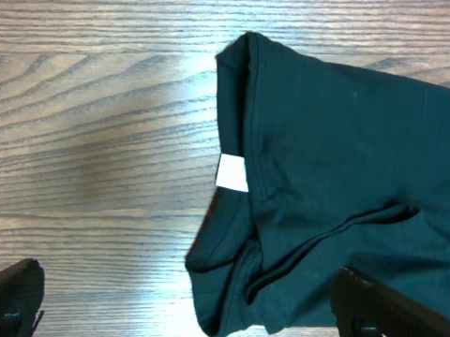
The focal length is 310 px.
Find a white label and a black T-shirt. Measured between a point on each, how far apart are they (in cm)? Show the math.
White label: at (231, 179), depth ≈ 24.3 cm
Black T-shirt: at (360, 140), depth ≈ 24.3 cm
Difference across the image ≈ 10.9 cm
Depth difference = 24.3 - 24.3 = 0.0 cm
Total distance = √(difference across the image² + depth difference²) = √(10.9² + 0.0²) = 10.9 cm
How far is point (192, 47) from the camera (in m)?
0.227
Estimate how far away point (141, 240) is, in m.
0.253
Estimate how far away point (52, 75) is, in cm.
22.4
